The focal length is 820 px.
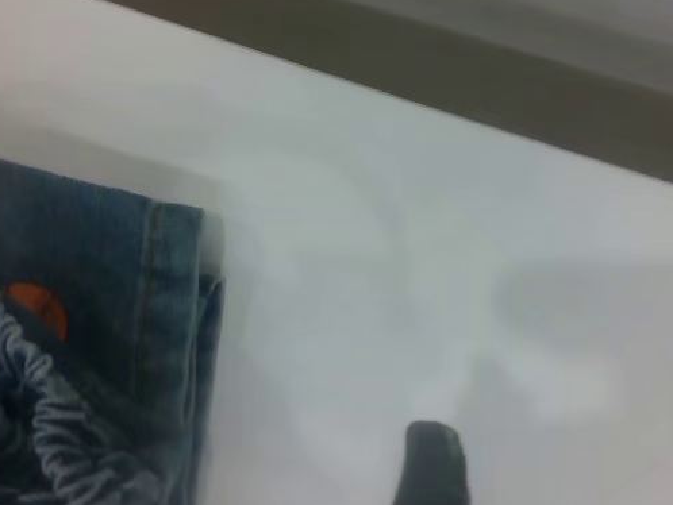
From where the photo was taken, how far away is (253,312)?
12.29 inches

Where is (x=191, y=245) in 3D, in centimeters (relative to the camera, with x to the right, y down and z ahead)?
(-5.6, -0.3, 31.6)

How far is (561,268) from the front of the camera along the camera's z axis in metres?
0.30

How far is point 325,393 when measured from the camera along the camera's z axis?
0.30 m

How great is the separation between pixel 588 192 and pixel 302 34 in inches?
5.69

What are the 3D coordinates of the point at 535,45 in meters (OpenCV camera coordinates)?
(0.085, -0.088, 0.352)

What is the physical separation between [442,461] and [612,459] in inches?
7.98

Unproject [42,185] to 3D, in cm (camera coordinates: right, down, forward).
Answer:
(-11.6, -2.6, 32.7)

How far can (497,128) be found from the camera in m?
0.35

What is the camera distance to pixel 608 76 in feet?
1.15

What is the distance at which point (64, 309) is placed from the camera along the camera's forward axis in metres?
0.32

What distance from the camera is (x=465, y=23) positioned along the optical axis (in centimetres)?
35.4

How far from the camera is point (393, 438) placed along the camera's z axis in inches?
11.78

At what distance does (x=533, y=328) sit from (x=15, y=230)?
0.20 metres

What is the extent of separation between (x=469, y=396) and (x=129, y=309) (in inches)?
5.18

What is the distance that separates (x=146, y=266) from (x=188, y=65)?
0.08 m

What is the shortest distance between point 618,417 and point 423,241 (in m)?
0.09

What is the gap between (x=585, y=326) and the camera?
0.975 ft
